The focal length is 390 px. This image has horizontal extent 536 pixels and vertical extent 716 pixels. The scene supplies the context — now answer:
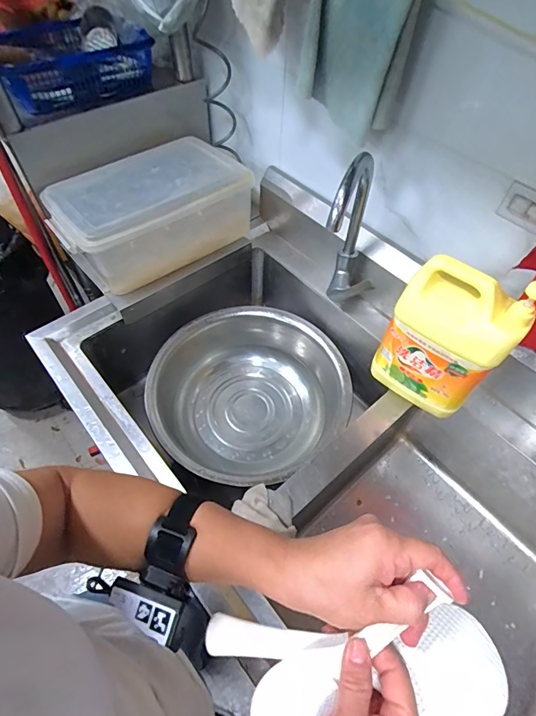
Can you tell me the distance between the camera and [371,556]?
0.881 ft

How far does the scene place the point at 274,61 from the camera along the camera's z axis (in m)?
0.812

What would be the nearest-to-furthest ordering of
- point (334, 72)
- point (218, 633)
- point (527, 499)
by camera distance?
point (218, 633), point (334, 72), point (527, 499)

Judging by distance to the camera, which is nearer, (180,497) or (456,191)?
(180,497)

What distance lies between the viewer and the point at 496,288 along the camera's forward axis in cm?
58.4

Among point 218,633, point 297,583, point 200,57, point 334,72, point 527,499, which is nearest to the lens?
point 297,583

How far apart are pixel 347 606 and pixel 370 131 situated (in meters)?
0.702

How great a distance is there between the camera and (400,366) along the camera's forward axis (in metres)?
0.731

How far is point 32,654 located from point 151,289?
2.671 ft

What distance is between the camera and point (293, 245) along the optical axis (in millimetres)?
1127

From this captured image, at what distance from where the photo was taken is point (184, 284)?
3.170ft

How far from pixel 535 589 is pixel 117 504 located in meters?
0.931

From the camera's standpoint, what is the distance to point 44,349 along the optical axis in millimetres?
843

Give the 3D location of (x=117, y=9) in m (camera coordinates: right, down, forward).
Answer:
(-0.367, -0.845, 0.958)

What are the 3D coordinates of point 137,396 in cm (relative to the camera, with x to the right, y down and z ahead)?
(-34.4, 10.0, 103.9)

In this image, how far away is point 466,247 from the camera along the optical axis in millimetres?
716

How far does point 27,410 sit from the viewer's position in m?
1.578

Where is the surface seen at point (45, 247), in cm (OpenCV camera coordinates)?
(-65.9, -32.7, 116.5)

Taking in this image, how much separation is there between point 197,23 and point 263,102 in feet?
0.640

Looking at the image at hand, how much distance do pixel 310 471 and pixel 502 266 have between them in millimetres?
492

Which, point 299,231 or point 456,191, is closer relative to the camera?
point 456,191

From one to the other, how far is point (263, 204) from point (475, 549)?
991 millimetres
